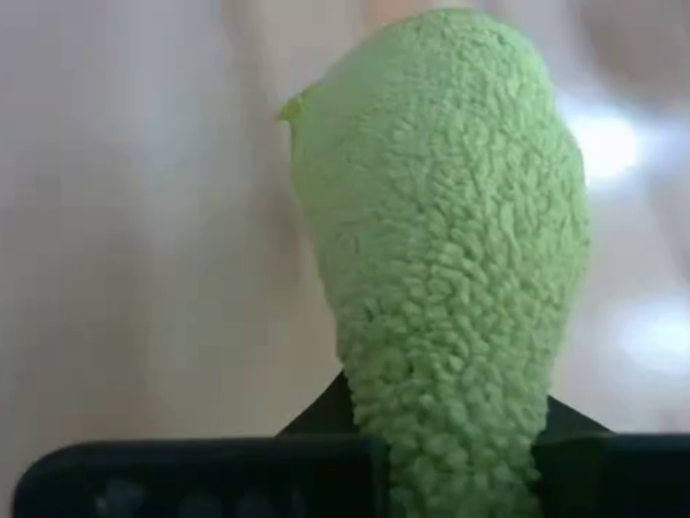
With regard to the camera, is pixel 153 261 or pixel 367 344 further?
pixel 153 261

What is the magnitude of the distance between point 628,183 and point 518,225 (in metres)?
0.180

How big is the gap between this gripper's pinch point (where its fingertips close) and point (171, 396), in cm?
7.3

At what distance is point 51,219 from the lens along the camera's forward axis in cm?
13.9

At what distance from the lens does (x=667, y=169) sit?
0.228 m

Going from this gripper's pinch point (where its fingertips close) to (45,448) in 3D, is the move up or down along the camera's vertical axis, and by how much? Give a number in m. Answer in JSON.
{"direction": "down", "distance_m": 0.029}

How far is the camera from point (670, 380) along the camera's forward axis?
7.20 inches

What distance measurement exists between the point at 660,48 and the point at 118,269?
1.024ft

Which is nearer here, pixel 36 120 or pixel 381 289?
pixel 381 289

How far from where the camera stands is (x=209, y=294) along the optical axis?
0.474 ft

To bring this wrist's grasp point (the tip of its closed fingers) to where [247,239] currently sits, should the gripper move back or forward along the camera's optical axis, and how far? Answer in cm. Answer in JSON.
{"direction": "forward", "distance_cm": 4.5}

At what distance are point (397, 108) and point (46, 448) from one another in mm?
118

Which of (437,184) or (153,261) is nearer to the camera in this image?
(437,184)

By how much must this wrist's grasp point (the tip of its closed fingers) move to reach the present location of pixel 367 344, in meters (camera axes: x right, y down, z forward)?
(-0.015, -0.005, -0.035)

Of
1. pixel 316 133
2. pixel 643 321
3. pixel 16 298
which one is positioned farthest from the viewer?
pixel 643 321

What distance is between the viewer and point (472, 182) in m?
0.077

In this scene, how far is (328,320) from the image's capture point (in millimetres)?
152

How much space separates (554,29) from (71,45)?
0.729ft

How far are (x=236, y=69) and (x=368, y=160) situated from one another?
4.46 inches

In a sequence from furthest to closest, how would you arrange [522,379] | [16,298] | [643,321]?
[643,321] → [16,298] → [522,379]

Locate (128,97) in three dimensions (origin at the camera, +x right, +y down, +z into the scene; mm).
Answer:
(-71, -54, 159)

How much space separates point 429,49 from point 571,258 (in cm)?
4.7

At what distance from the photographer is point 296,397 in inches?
5.56

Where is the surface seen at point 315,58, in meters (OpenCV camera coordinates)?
(-0.011, -0.080, 0.186)

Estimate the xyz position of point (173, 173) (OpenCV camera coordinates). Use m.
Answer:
(-0.055, -0.028, 0.154)

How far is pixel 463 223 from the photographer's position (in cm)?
7.5

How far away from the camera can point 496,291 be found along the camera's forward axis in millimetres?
72
